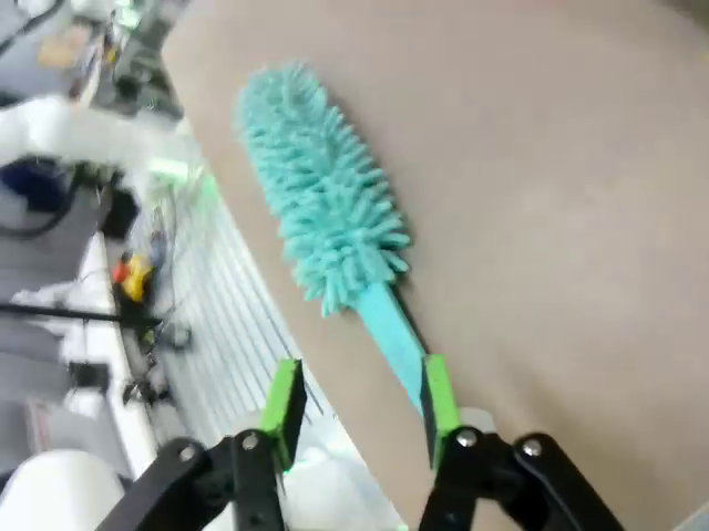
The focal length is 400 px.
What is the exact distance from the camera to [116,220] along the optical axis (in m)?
2.070

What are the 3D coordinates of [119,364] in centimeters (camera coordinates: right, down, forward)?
(-53.5, 20.8, 78.8)

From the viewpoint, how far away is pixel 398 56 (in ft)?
1.143

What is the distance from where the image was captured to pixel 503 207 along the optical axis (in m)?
0.274

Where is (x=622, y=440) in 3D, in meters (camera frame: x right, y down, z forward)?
(0.172, 0.108, 0.200)

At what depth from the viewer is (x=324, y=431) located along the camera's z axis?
0.518 meters

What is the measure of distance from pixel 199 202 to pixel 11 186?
234.5cm

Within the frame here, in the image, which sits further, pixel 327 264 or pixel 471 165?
pixel 327 264

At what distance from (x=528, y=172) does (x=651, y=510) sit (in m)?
0.254

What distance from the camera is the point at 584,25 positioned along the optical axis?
0.776 feet

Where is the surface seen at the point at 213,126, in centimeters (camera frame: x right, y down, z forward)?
(-21.0, -21.9, 54.6)

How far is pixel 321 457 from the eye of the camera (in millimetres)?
485

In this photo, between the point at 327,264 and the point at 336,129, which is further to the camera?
the point at 336,129

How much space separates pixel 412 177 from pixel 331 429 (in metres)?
0.354

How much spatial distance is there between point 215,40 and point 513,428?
2.398ft

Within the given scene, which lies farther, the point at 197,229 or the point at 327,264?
the point at 197,229

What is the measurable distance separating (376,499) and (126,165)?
81.0cm

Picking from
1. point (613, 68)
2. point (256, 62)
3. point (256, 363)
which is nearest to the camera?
point (613, 68)

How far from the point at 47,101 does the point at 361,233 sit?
75.0cm

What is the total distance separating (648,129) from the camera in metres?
0.208

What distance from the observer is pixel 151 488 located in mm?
82

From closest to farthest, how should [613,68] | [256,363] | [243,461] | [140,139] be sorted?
1. [243,461]
2. [613,68]
3. [256,363]
4. [140,139]

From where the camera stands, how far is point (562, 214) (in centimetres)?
24.6
